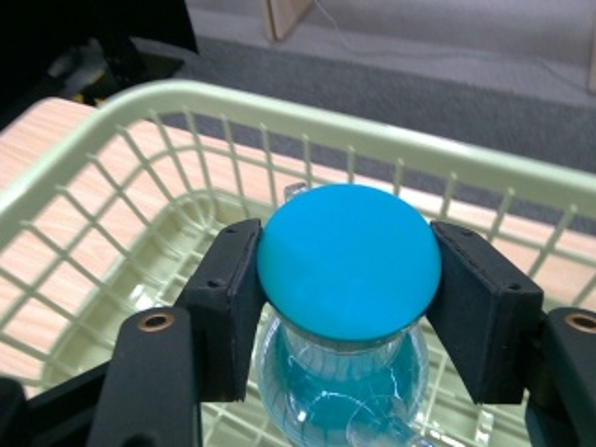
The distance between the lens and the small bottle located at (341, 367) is 9 centimetres.
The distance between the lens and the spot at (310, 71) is 159 centimetres.
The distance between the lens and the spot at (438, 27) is 167 centimetres.
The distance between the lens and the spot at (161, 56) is 164 centimetres.
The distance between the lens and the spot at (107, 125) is 26 centimetres.
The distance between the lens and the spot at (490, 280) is 7 centimetres.
